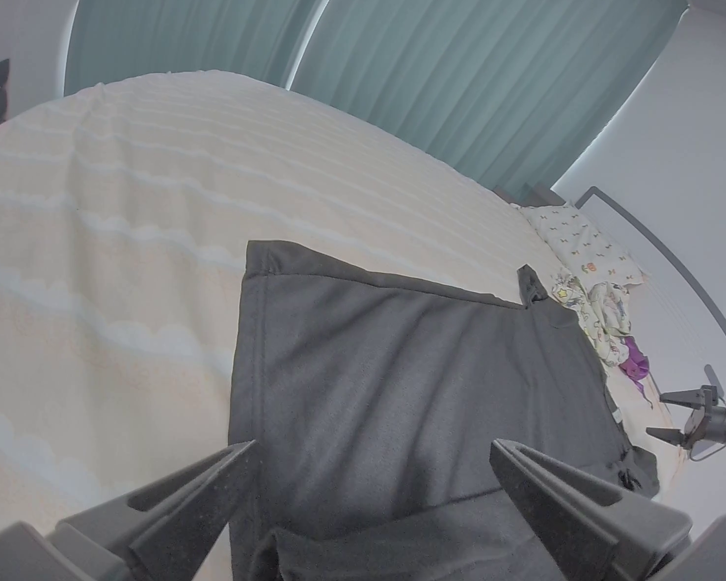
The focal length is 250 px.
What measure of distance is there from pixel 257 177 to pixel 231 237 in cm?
12.0

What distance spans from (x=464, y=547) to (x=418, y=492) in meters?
0.04

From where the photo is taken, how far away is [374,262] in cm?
24.2

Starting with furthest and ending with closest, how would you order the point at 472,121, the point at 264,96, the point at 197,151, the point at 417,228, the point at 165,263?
the point at 472,121 → the point at 264,96 → the point at 417,228 → the point at 197,151 → the point at 165,263

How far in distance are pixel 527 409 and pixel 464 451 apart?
0.10 m

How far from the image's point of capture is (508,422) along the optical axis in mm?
166

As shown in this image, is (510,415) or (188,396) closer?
(188,396)

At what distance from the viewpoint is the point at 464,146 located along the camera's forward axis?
4.542 feet

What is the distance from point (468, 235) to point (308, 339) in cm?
41.5

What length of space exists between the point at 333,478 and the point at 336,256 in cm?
17.1

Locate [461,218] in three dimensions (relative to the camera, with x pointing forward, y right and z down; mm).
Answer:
(529, 212, -159)

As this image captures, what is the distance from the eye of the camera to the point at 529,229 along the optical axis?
3.600 feet

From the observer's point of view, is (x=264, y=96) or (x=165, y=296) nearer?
(x=165, y=296)

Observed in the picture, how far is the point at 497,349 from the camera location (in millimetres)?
224

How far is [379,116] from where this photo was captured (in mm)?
1263

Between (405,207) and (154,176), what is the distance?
0.34 m

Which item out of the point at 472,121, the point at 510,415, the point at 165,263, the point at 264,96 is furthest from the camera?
the point at 472,121

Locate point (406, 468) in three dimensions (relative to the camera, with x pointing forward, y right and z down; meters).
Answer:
(0.112, 0.022, 0.092)

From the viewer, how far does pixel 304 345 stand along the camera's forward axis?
0.456 ft

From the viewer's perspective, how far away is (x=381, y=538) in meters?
0.08

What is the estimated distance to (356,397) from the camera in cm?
13.0

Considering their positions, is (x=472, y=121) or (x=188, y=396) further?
(x=472, y=121)

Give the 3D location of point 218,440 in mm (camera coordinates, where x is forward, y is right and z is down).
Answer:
(91, -64, 64)
